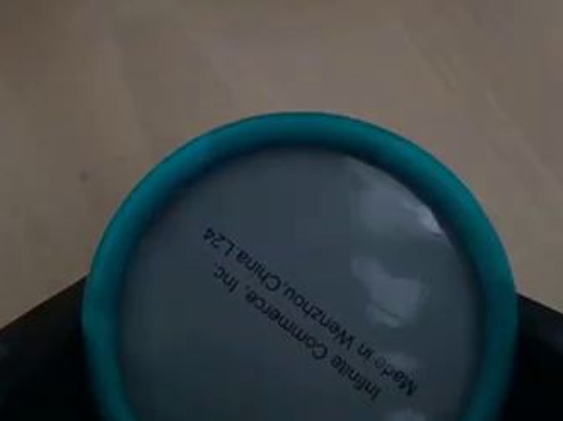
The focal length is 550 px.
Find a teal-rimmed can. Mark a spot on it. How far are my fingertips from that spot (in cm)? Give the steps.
Where the fingertips would meet: at (295, 300), depth ≈ 11.0 cm
Teal-rimmed can: at (301, 309), depth ≈ 8.1 cm
Ahead = object depth - fingertip depth = 8.1 - 11.0 = -2.9 cm
Right of the fingertips ≈ -0.2 cm
Down from the fingertips ≈ -0.3 cm
Straight-line distance = √(ahead² + right² + down²) = √((-2.9)² + (-0.2)² + (-0.3)²) = 2.9 cm
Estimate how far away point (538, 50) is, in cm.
14.0
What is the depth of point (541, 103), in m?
0.14
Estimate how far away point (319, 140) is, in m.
0.08
